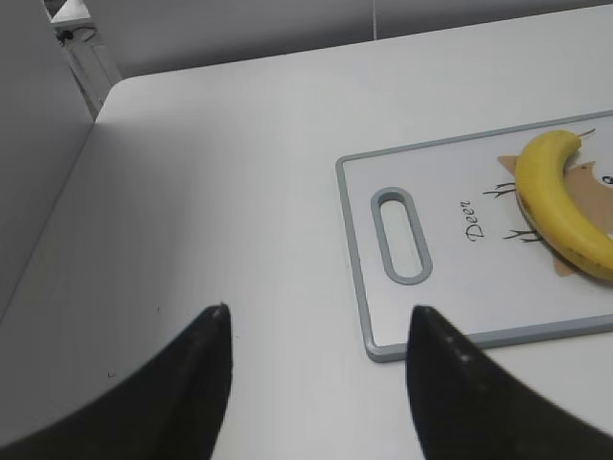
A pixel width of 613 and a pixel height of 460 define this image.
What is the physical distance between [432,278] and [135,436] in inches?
13.61

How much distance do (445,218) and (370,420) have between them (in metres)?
0.19

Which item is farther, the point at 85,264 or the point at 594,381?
the point at 85,264

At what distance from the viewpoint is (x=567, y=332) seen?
1.125ft

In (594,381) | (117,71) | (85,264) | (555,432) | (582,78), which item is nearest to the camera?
(555,432)

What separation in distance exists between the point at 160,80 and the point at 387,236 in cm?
43.1

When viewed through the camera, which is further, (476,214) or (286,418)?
(476,214)

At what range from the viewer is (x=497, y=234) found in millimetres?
404

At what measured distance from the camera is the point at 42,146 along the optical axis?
20.62 inches

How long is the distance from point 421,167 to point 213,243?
0.720 ft

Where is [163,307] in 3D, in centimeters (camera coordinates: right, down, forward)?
(-12.7, 8.3, 42.0)

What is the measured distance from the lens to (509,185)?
1.432 ft

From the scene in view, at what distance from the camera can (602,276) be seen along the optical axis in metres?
0.35

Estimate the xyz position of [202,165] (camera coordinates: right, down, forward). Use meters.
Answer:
(-0.118, -0.055, 0.536)

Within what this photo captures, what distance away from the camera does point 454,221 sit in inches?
16.53

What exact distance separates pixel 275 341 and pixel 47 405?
0.618 feet

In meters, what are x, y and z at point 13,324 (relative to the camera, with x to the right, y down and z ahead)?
(-0.269, 0.102, 0.437)

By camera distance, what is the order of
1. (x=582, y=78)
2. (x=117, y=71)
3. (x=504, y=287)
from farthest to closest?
1. (x=117, y=71)
2. (x=582, y=78)
3. (x=504, y=287)

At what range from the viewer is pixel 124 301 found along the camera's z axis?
431 millimetres

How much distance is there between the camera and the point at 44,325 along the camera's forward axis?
430 millimetres

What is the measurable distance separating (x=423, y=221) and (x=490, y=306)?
96 mm

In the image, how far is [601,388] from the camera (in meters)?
0.32
